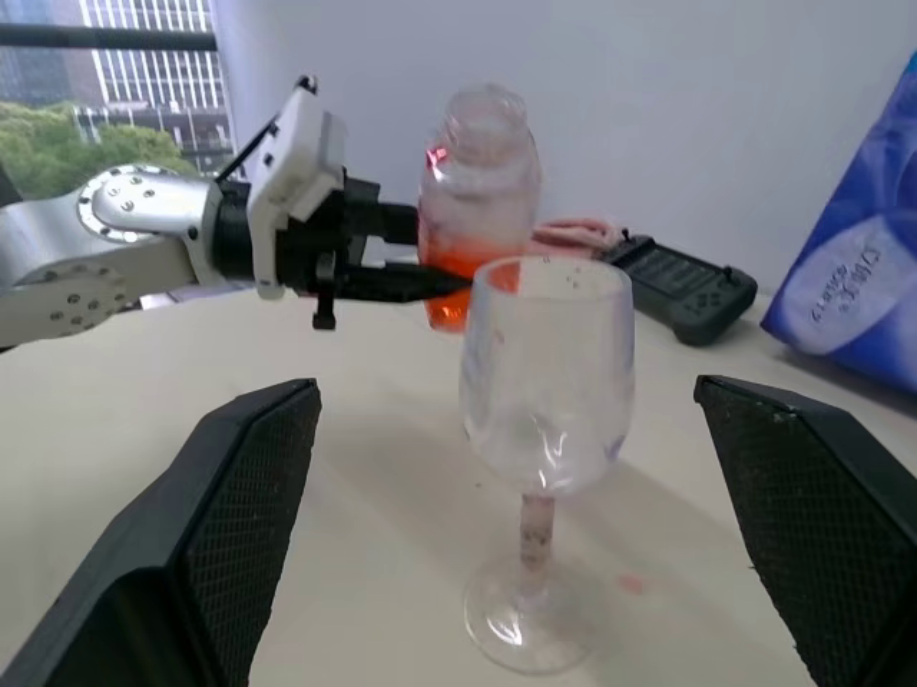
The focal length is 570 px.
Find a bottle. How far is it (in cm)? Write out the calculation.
Position in the image: (482, 175)
Endpoints: (426, 171), (539, 190)
Size in the image = √((539 - 426)² + (190 - 171)²) = 115 px
Real size ≈ 6.1 cm
Distance = focal length × real size / size in the image = 570 × 6.1 / 115 = 30.2 cm
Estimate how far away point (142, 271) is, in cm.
29.6
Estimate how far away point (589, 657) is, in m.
0.247
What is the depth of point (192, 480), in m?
0.065
